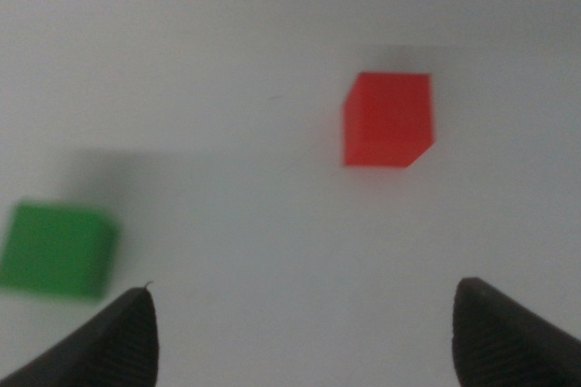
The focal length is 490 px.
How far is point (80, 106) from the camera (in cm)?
35.3
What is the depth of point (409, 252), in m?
0.35
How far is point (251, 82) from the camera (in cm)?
37.0
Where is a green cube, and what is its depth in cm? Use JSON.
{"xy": [52, 249], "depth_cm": 27.9}
